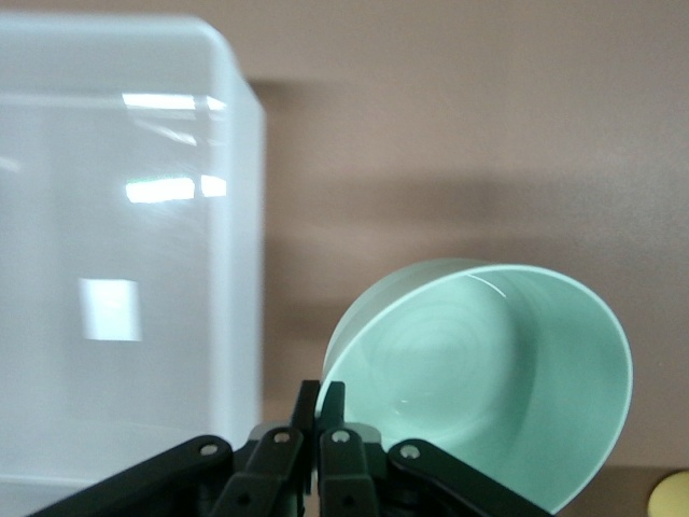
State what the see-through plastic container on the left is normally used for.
It is normally used for storing or holding items.

Could you figure out which of the spot at pixel (x=165, y=376) and the spot at pixel (x=467, y=425) is farther away? Reply in plain English.
The spot at pixel (x=165, y=376) is the more distant one.

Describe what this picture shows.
A black gripper is at the rim of a tilted mint green bowl, with a clear plastic bin to the left and part of a yellow object at the lower right, on a brownish surface.

Depth estimate for the bowl seen at (x=506, y=376), please. Reply in plain English.
The camera is 20.5 cm from the bowl seen at (x=506, y=376).

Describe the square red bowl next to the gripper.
The bowl next to the gripper is round and mint green, not square and red.

ok so the spot at pixel (x=430, y=391) and the spot at pixel (x=12, y=182), which one is further away from the camera in this shot
Reply in plain English.
It's the spot at pixel (x=12, y=182).

i need the depth for the spot at pixel (x=127, y=222)
Reply in plain English.
It's 29.5 cm away.

